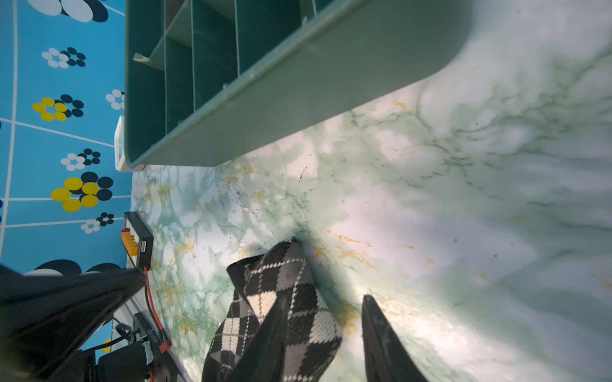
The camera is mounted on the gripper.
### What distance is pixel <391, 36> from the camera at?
0.084 metres.

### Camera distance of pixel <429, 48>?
0.100 metres.

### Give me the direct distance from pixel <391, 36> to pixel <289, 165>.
0.131 metres.

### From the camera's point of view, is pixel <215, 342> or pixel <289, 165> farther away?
Pixel <215, 342>.

